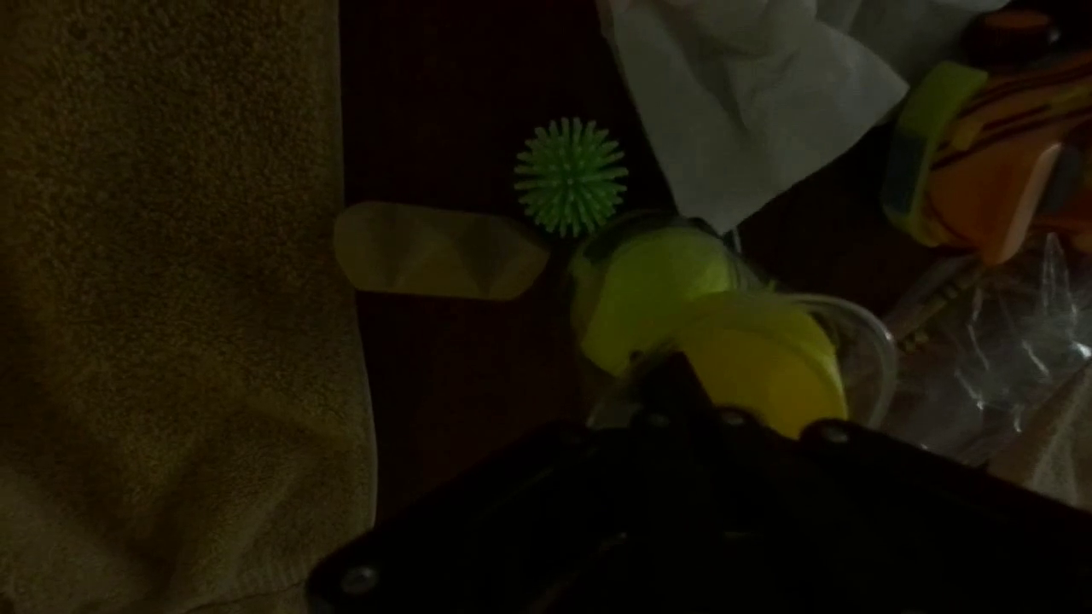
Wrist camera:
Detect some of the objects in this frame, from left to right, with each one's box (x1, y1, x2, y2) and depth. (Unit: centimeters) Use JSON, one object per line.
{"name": "brown towel", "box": [0, 0, 375, 614], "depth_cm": 24.3}
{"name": "beige plastic piece", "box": [334, 201, 549, 300], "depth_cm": 21.5}
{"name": "green spiky ball", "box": [514, 119, 628, 237], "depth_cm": 22.1}
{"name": "clear plastic bag", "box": [881, 235, 1092, 465], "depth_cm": 31.6}
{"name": "orange green toy", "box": [882, 51, 1092, 264], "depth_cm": 22.1}

